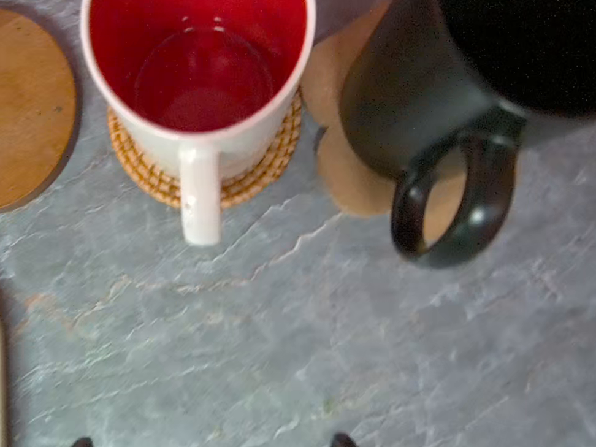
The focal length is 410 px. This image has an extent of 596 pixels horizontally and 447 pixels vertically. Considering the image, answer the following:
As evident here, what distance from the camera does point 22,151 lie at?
0.195 m

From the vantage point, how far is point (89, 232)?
0.208m

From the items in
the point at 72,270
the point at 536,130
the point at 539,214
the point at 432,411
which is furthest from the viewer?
the point at 539,214

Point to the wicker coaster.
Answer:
(261,176)

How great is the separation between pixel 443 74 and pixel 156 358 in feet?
0.575

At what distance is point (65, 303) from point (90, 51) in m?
0.130

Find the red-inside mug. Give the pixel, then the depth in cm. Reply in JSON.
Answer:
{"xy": [198, 30], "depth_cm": 21.9}

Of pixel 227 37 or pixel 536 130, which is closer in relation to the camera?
pixel 536 130

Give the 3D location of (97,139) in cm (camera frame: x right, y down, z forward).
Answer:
(-11.3, -4.5, 21.4)

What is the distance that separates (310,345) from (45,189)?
0.543ft

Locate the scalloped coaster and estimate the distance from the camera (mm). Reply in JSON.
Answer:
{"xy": [351, 183], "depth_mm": 237}

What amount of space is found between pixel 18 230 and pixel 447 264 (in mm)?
210

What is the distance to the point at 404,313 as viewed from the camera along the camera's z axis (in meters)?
0.239

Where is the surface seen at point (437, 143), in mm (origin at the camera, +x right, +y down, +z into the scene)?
(52, -30, 181)

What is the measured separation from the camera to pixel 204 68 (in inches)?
8.73

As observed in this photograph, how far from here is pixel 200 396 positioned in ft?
0.694

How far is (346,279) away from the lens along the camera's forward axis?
0.770 feet

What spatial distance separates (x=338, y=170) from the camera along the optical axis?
236 millimetres

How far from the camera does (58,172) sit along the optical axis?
0.673ft

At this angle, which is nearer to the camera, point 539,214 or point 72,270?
point 72,270
